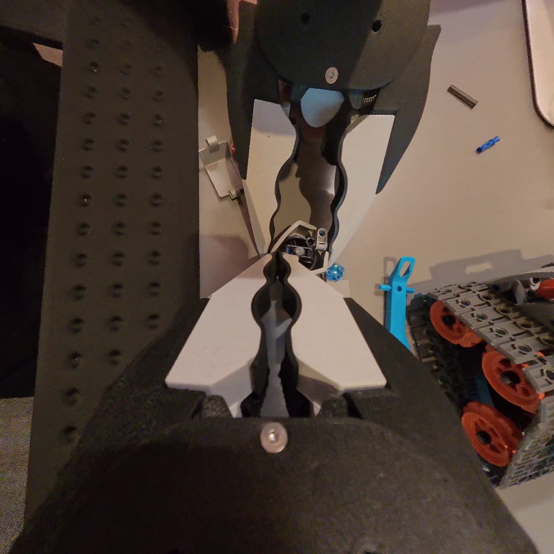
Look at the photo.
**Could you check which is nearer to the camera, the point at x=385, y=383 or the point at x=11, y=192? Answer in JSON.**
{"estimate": "point at x=385, y=383"}

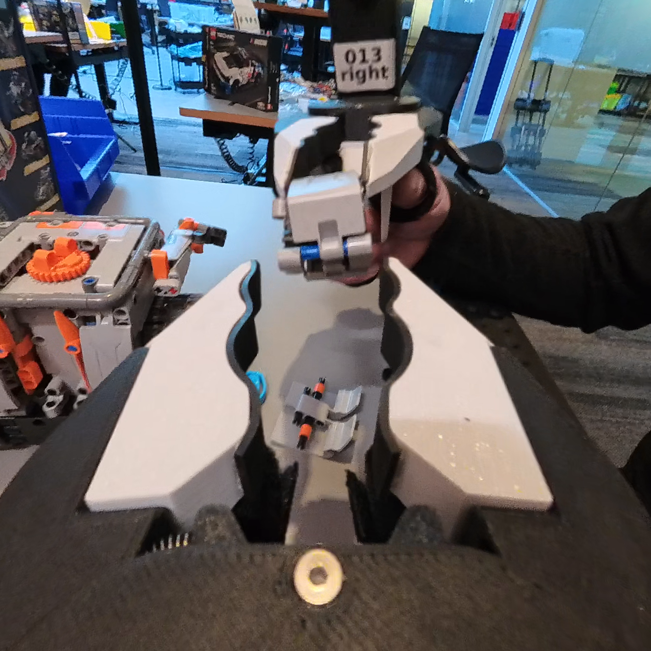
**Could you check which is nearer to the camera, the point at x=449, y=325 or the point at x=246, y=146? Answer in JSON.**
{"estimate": "point at x=449, y=325"}

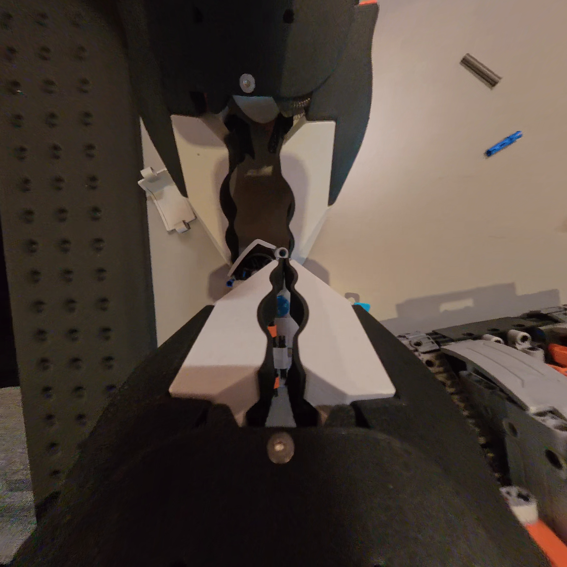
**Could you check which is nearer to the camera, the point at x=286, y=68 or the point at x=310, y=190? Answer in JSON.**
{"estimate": "point at x=286, y=68"}

